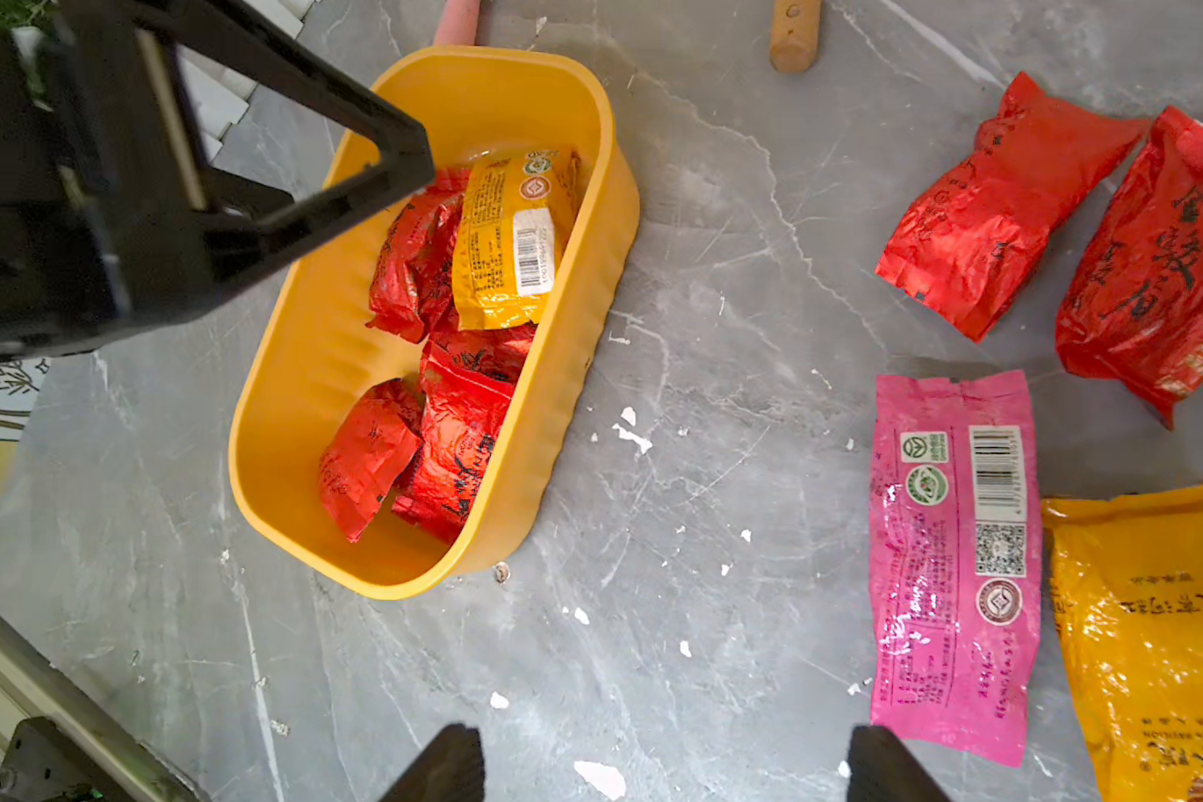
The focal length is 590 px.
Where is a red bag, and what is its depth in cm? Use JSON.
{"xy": [967, 246], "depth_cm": 23.8}
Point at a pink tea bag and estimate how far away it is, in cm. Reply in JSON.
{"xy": [955, 498], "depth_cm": 21.2}
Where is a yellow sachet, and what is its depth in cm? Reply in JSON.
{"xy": [1177, 667], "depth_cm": 18.4}
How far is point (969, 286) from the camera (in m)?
0.241
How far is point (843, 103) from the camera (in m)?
0.294
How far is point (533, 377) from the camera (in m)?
0.250
